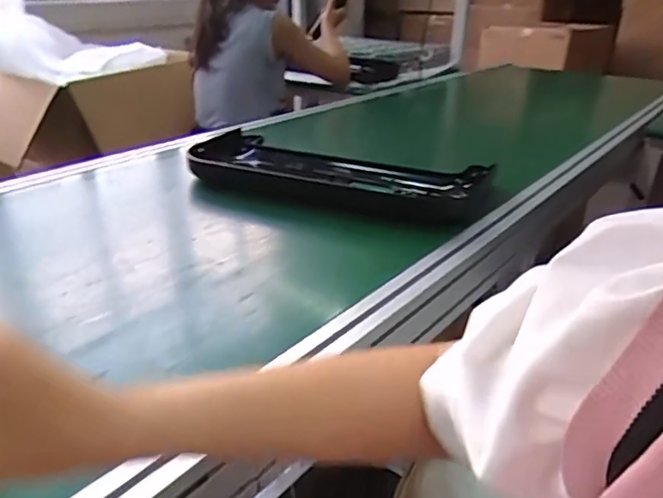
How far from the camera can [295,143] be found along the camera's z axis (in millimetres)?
1780

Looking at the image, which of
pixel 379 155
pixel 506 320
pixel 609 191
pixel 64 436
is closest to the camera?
pixel 64 436

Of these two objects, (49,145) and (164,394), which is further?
(49,145)

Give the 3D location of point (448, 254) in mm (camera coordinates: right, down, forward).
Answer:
(143, 7, 654)

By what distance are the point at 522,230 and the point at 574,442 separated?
610 mm

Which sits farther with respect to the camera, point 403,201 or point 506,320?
point 403,201

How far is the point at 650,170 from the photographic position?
4.002 feet

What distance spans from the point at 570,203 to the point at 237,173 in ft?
1.785

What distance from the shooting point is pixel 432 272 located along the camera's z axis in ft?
2.034

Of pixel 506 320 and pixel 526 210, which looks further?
pixel 526 210

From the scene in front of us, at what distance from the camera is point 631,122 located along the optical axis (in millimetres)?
1177

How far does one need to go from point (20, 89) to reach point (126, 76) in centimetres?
25.9

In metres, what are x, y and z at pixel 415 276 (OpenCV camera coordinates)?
(0.094, 0.031, 0.603)

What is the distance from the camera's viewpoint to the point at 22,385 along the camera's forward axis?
25.3 centimetres

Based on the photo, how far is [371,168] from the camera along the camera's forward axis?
868mm

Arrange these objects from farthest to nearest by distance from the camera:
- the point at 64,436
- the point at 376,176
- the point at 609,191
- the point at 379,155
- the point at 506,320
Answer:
the point at 379,155
the point at 609,191
the point at 376,176
the point at 506,320
the point at 64,436

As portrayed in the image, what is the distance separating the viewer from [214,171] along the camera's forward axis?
0.817 m

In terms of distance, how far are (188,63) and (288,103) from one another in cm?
46.1

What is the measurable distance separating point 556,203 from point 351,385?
623mm

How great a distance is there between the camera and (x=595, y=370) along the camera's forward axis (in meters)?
0.187

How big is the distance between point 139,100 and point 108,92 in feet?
0.264

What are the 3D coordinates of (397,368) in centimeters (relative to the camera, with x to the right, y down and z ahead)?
(4.5, 8.2, 36.5)

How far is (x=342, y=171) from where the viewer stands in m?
0.893
